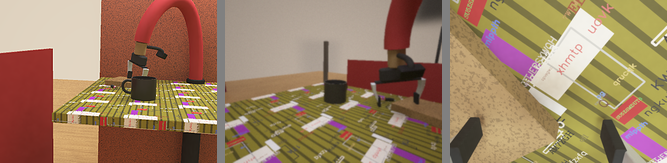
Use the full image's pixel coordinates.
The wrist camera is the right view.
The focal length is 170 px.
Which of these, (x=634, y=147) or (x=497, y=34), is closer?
(x=497, y=34)

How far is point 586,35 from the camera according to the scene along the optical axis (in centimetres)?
12.9

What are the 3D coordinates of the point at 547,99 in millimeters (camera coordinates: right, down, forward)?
(-11, 18, 163)

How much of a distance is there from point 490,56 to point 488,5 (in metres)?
0.040

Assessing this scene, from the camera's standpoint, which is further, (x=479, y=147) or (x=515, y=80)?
(x=479, y=147)

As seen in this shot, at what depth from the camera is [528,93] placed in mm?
157

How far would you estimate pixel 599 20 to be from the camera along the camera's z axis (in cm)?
12.3

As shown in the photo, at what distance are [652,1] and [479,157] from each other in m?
0.215

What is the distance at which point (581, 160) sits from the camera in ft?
0.642

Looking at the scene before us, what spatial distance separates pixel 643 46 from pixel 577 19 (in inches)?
2.14

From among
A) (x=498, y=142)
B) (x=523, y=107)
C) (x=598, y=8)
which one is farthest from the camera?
(x=498, y=142)

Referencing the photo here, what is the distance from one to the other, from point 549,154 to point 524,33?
0.143m

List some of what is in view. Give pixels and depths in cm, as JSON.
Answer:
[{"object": "box", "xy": [493, 101], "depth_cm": 14.2}]

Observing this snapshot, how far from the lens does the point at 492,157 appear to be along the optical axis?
0.584 feet

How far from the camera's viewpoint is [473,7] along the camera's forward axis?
5.18 inches

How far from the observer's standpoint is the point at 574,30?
0.422 feet

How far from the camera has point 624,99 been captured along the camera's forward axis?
0.494 feet

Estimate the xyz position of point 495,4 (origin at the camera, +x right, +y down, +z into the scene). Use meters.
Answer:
(-0.049, -0.060, 0.128)
